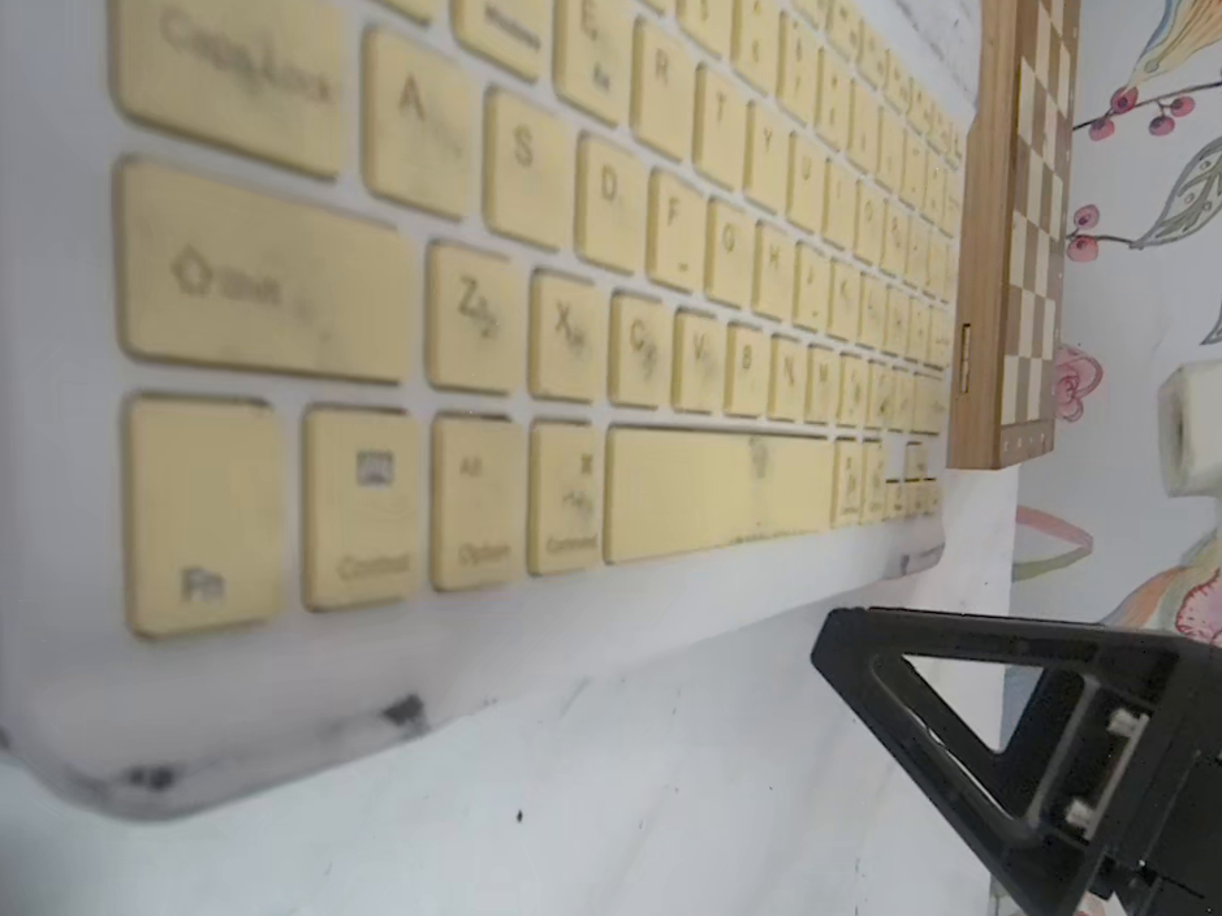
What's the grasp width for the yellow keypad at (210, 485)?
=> Roughly 0.013 metres.
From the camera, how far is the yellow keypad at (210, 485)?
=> Roughly 0.072 metres.
